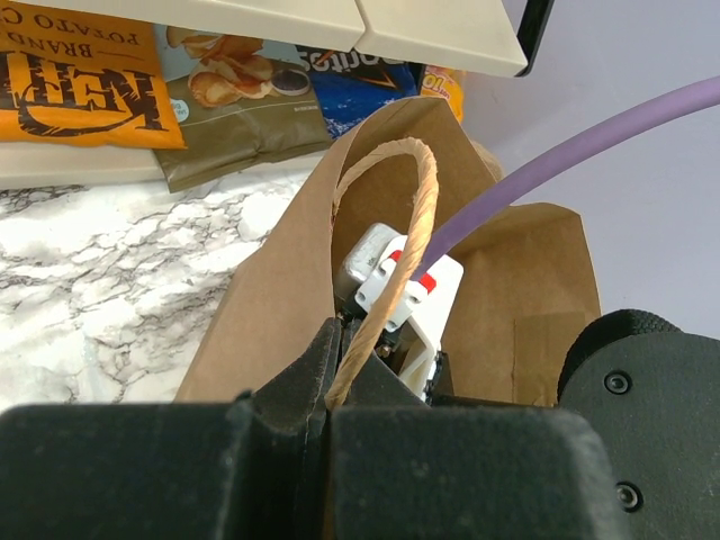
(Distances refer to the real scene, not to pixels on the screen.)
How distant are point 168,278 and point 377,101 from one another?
311 mm

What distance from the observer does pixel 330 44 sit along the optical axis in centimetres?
30.1

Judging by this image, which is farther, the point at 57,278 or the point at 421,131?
the point at 57,278

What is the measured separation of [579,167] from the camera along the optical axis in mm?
652

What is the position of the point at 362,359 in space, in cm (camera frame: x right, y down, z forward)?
(0.0, 2.0, 10.4)

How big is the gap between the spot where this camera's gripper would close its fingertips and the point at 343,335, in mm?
21

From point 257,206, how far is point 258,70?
139 mm

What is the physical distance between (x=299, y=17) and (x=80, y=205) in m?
0.252

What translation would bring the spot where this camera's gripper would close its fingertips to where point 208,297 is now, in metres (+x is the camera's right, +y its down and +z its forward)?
(-0.143, 0.003, 0.277)

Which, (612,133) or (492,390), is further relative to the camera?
(492,390)

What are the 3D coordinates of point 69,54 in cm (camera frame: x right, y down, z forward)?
(-23.0, -17.3, 34.1)

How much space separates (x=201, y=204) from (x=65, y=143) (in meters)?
0.127

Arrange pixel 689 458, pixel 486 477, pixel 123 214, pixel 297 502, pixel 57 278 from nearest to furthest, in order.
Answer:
1. pixel 486 477
2. pixel 297 502
3. pixel 689 458
4. pixel 57 278
5. pixel 123 214

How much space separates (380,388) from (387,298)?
0.025 metres

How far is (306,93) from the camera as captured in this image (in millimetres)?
481

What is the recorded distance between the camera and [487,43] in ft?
1.359

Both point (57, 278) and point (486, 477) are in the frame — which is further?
point (57, 278)

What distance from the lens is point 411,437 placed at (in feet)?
0.105

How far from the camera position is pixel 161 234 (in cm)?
41.4

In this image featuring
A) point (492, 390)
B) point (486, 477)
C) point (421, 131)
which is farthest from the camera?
point (492, 390)

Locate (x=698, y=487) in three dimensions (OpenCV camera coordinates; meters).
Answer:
(0.075, 0.047, 0.098)

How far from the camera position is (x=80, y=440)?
0.032m

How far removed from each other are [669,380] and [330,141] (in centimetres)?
44.6

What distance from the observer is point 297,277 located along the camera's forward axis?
18.3 cm

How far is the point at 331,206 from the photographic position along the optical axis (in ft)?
0.582

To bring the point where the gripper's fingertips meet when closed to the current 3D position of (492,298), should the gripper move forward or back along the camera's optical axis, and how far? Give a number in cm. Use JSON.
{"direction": "forward", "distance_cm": 11.4}

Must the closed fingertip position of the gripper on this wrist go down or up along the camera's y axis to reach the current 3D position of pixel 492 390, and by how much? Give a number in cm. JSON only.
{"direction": "down", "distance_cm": 4.7}
